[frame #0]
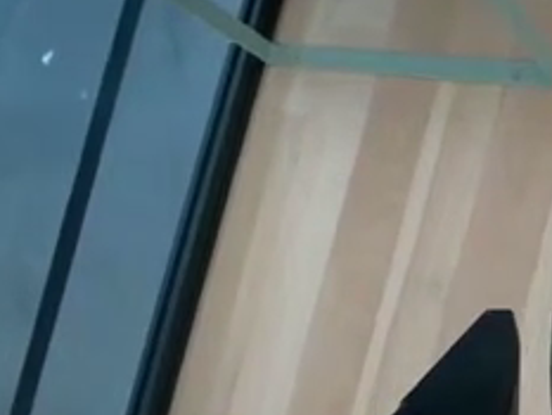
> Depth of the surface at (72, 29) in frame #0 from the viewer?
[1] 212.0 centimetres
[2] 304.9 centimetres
[1] 212.0 centimetres
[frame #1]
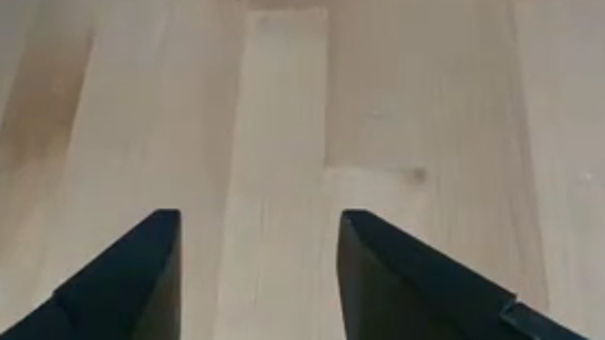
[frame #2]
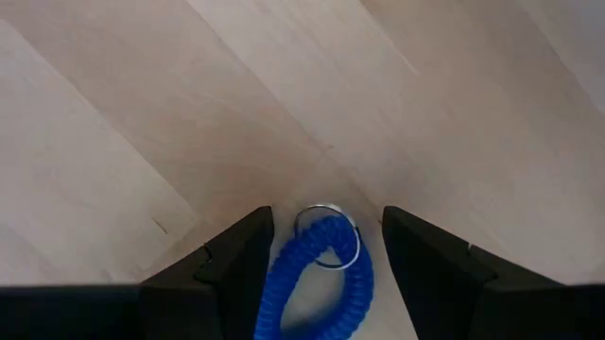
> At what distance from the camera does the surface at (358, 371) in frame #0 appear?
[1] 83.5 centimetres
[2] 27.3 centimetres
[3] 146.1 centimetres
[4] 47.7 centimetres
[4] 47.7 centimetres
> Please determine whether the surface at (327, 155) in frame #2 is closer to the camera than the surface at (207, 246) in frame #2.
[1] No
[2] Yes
[1] No
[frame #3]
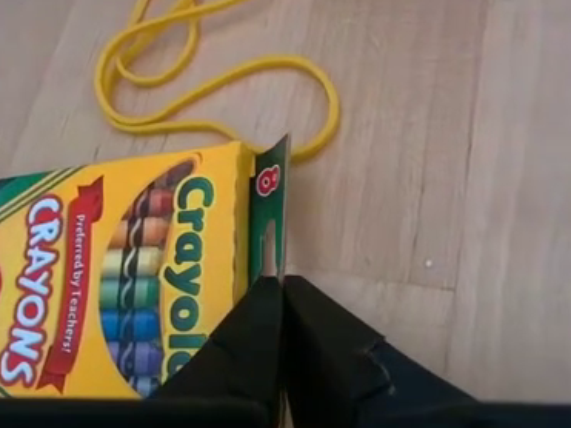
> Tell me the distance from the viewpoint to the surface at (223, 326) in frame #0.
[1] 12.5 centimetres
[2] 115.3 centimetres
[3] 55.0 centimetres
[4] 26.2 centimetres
[3] 55.0 centimetres
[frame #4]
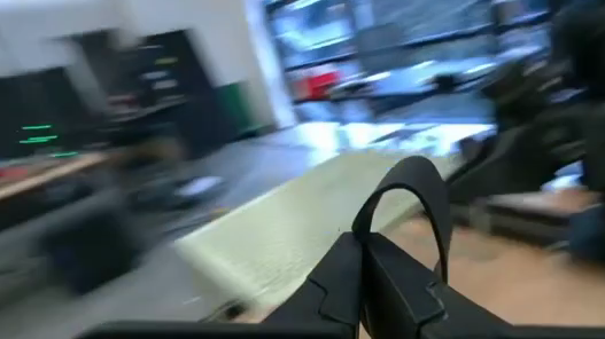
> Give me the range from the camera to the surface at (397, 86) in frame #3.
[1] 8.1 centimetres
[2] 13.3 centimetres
[2] 13.3 centimetres
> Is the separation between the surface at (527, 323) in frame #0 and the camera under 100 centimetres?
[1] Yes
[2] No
[1] Yes
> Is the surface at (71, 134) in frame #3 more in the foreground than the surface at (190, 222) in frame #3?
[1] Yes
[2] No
[2] No
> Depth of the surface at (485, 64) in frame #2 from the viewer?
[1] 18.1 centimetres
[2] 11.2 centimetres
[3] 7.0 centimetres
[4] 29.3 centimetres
[2] 11.2 centimetres
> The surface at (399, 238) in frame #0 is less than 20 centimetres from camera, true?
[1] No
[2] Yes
[1] No
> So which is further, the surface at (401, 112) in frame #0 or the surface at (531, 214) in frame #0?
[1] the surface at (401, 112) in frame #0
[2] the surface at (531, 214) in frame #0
[1] the surface at (401, 112) in frame #0
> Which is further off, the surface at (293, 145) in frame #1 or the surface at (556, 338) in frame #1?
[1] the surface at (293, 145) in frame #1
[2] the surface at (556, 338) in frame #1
[1] the surface at (293, 145) in frame #1
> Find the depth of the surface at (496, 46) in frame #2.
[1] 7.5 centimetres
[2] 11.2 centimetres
[2] 11.2 centimetres
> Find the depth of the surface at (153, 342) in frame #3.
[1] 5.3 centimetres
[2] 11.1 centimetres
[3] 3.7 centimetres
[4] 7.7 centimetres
[2] 11.1 centimetres
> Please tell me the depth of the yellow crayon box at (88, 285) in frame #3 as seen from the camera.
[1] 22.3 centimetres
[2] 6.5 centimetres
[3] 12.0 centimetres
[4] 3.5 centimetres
[3] 12.0 centimetres
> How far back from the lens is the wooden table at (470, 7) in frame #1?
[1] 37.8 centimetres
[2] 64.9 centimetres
[1] 37.8 centimetres
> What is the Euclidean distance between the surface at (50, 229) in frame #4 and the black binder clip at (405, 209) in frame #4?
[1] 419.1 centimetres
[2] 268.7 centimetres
[2] 268.7 centimetres
